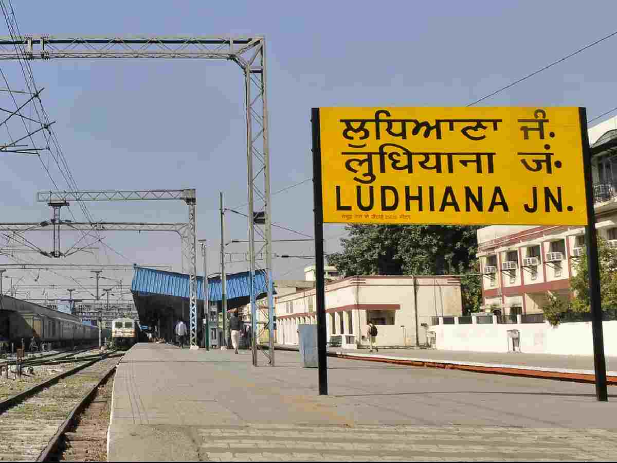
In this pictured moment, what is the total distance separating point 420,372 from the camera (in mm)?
20984

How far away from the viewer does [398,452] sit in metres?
7.26

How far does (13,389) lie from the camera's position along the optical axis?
62.4 ft

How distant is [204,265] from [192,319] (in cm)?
460

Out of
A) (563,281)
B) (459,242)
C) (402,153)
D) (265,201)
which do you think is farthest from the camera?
(459,242)

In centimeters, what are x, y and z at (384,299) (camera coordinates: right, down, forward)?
(501, 447, 5278)

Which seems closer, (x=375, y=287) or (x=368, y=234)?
(x=375, y=287)

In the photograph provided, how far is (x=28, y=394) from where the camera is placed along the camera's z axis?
17047 millimetres

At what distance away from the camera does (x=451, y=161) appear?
1339cm

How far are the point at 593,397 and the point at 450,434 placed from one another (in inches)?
226

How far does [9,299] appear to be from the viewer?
154 feet

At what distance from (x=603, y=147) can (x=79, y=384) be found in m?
15.2

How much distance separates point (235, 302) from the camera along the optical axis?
6362cm

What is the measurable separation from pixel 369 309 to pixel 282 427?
44155mm

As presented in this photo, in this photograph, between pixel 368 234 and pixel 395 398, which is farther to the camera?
pixel 368 234

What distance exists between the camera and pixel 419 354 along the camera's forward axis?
35812mm

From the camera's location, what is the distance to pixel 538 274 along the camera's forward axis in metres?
40.2

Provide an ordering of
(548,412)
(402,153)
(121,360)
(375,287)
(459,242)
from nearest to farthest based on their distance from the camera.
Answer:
1. (548,412)
2. (402,153)
3. (121,360)
4. (375,287)
5. (459,242)

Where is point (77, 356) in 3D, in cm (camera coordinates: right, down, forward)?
(-1291, 701, 4472)

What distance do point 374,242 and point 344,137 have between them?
56.9 meters

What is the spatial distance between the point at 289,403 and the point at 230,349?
37.7m

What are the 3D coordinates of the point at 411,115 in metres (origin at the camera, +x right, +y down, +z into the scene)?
(1.74, -1.96, 13.50)

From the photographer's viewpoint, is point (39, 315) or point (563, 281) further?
point (39, 315)
